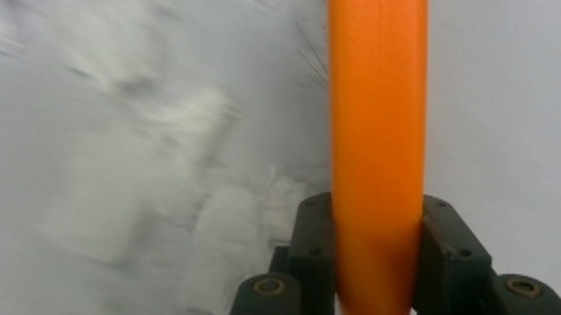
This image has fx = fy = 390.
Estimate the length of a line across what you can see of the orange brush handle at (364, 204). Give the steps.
True size ≈ 2.0 cm
Edges: (333, 204), (421, 204)
Apparent size = 421 - 333 = 88 px
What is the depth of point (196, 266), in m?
0.15
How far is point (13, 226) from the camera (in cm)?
15.5
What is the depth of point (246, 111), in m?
0.16
